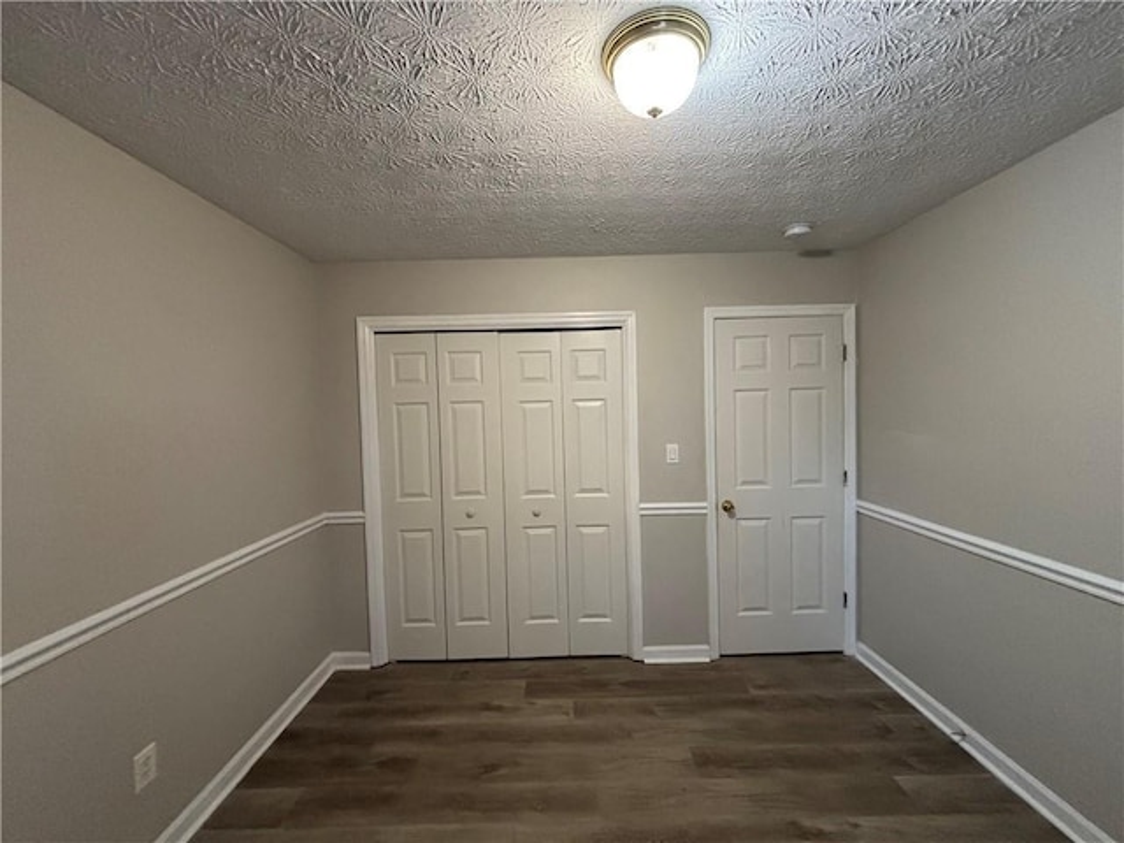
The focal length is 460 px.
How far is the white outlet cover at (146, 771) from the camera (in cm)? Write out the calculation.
Endpoints: (155, 741), (136, 793)
Actual size: about 17.8 cm
Size in pixels = sqrt((155 - 136)^2 + (793 - 741)^2) = 55 px
Distance = focal length * actual size / size in pixels = 460 * 17.8 / 55 = 148.9 cm
